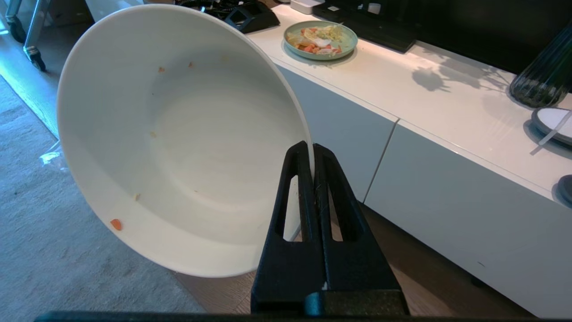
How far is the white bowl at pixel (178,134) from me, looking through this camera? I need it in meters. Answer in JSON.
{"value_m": 0.175}
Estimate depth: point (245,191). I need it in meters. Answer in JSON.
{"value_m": 0.180}
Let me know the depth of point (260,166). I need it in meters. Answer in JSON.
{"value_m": 0.174}
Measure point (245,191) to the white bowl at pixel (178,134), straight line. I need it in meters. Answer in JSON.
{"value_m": 0.053}
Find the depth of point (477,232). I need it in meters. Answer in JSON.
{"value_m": 0.615}
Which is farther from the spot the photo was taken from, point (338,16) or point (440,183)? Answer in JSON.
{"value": "point (338,16)"}
